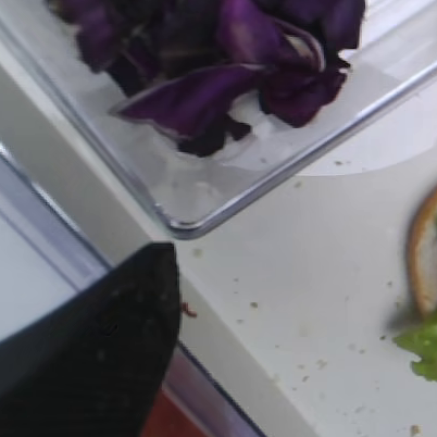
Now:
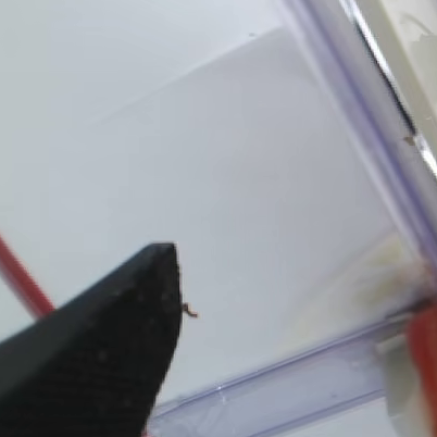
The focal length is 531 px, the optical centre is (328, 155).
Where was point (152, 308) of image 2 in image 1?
on the gripper
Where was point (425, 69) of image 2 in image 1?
[64, 119]
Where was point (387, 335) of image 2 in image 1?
hidden
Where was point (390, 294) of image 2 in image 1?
hidden
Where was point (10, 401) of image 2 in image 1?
on the gripper
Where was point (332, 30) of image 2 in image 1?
out of view
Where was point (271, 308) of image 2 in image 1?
out of view
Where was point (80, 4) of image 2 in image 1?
out of view
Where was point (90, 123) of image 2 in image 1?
out of view
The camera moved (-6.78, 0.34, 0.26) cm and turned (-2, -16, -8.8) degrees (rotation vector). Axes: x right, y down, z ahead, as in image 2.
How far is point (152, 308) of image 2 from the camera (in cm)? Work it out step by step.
Match in image 1: it moves with the camera, so can't triangulate
Depth: about 10.3 cm
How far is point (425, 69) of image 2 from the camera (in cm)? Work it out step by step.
Match in image 1: (64, 119)
Lens distortion: small
With the camera's turn undone = (64, 119) rotated by (2, 16, 8.8) degrees = (238, 78)
Parallax in x = 238 - 425 = -187 px
Pixels from centre = 238 - 328 = -90 px
Depth = (focal length * move right - pixels from centre * move ahead) / parallax = (531 * (-6.78) - (-90) * 0.26) / (-187) = (-3600.18 - (-23.4)) / (-187) = -3576.78 / (-187) = 19.1 cm
